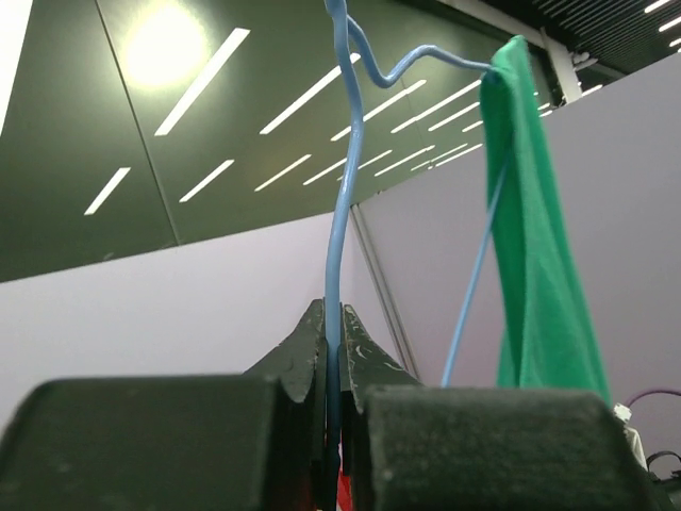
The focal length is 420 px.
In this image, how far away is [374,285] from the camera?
1.17 m

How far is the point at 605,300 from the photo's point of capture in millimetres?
809

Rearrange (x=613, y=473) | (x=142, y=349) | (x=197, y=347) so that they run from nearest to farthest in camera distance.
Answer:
1. (x=613, y=473)
2. (x=142, y=349)
3. (x=197, y=347)

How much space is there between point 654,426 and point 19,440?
1021 millimetres

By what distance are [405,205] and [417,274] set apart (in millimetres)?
180

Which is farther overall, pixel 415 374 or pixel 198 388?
pixel 415 374

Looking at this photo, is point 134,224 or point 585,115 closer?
point 585,115

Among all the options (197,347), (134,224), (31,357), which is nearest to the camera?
(31,357)

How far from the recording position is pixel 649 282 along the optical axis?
0.75 m

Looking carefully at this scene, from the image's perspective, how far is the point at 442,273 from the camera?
103.5 centimetres

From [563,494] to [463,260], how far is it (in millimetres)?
997

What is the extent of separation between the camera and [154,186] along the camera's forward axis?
38.18 inches

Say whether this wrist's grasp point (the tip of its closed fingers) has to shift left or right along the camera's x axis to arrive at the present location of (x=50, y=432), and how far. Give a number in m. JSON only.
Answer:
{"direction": "left", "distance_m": 0.020}

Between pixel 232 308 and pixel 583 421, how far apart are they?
0.88 m

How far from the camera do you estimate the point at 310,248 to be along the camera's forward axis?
1.06 m

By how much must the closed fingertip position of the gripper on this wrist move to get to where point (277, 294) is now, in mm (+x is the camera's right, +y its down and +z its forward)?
(-147, 61, 806)

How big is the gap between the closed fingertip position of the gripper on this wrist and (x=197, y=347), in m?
0.72

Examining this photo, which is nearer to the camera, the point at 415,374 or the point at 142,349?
the point at 142,349

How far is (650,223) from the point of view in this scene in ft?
2.42

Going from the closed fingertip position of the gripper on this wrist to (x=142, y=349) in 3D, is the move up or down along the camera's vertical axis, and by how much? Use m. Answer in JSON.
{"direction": "down", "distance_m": 0.141}

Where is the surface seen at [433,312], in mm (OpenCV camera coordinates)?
(236, 137, 1072)

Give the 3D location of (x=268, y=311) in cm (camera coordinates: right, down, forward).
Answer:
(-16.4, 11.6, 92.6)

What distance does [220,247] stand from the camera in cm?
89.6

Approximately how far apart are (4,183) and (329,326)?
2.980ft

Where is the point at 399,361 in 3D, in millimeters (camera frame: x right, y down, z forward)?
(159, 282, 1148)

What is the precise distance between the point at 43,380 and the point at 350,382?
0.72 m

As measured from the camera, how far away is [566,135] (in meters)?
0.81
